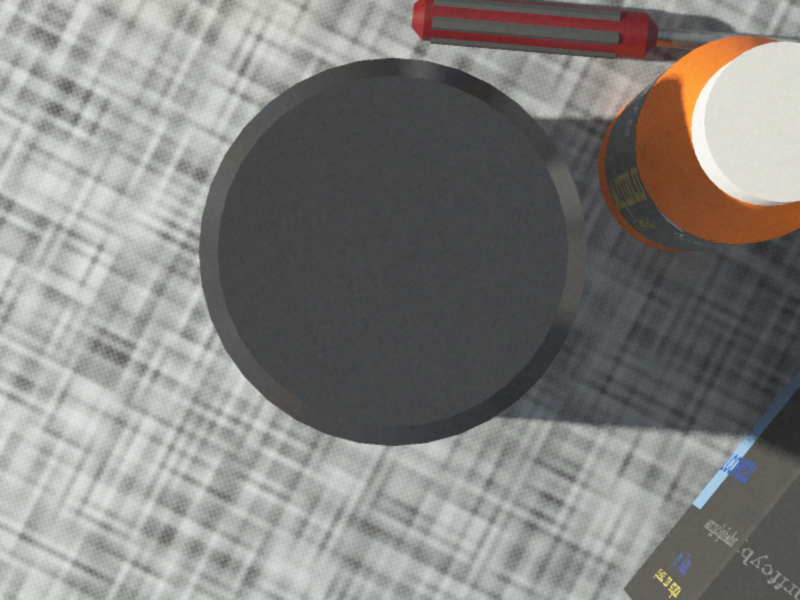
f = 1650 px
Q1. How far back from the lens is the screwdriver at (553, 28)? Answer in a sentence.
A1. Looking through the camera, the screwdriver at (553, 28) is about 40.7 cm away.

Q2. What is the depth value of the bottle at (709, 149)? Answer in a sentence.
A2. The camera sees the bottle at (709, 149) at a depth of 30.8 cm.

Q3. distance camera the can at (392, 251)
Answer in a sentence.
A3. The distance from the camera to the can at (392, 251) is 31.0 cm.

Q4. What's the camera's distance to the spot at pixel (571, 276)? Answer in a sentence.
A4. The distance from the camera to the spot at pixel (571, 276) is 31.1 cm.

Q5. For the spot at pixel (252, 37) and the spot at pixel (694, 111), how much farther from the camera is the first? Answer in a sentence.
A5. The depth of the spot at pixel (252, 37) minus the depth of the spot at pixel (694, 111) comes out to 9.9 cm.

